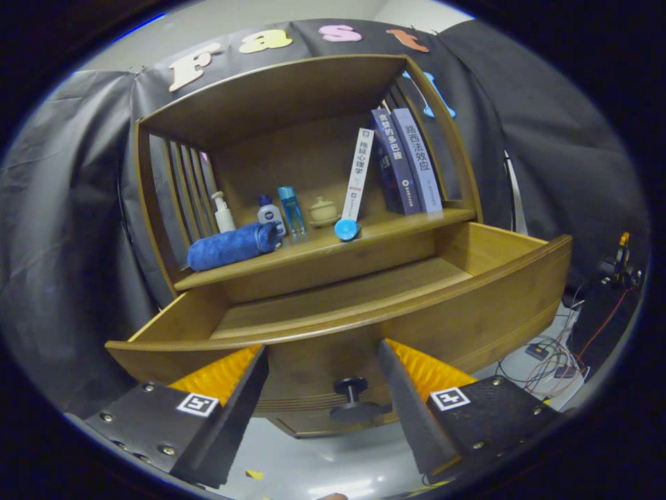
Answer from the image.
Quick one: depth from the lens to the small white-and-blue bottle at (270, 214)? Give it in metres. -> 0.581
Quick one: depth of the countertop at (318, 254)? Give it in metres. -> 0.321
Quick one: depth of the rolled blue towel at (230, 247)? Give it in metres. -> 0.371
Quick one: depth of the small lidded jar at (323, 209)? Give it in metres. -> 0.550
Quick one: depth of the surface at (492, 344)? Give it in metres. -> 0.155
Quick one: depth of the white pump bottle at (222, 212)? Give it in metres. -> 0.544
